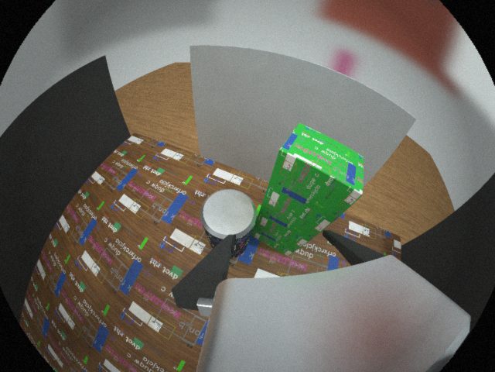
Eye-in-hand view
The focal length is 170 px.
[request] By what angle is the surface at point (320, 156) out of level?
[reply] around 0 deg
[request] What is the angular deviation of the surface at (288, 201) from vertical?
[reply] around 0 deg
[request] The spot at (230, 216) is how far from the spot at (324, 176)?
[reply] around 4.3 in
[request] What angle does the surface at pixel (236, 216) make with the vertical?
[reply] around 90 deg
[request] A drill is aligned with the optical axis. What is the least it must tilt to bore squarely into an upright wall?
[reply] around 54 deg
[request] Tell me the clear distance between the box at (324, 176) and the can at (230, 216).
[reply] around 0.3 in
